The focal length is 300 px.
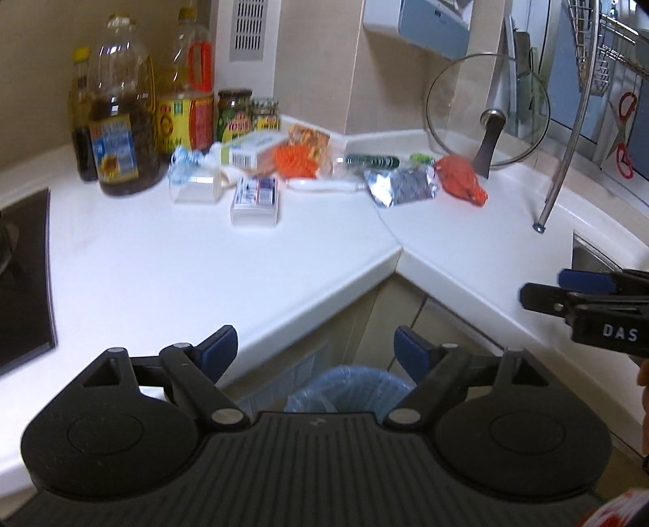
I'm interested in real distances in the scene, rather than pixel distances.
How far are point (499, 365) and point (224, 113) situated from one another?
0.558m

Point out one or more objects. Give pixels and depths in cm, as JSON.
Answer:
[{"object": "bin", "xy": [345, 389], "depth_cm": 47.9}]

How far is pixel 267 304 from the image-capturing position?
0.862 feet

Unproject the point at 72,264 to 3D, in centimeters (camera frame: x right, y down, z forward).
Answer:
(-28.2, 0.9, 26.3)

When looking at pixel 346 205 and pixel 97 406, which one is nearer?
pixel 97 406

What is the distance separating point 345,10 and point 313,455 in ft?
1.857

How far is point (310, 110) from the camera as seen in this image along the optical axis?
53.8cm

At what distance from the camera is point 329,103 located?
0.496 m

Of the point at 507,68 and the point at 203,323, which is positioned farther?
the point at 507,68

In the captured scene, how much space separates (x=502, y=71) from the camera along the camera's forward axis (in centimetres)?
59.7

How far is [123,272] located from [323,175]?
0.319 metres

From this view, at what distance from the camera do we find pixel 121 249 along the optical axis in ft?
0.965

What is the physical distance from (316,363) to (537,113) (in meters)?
0.824

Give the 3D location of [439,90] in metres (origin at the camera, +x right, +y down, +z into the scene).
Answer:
(0.312, -0.424, 0.640)

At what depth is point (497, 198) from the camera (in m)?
0.542

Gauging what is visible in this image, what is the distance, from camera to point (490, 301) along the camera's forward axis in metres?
0.290

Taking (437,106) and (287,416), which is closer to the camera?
(287,416)

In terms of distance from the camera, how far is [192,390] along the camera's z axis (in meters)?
0.068
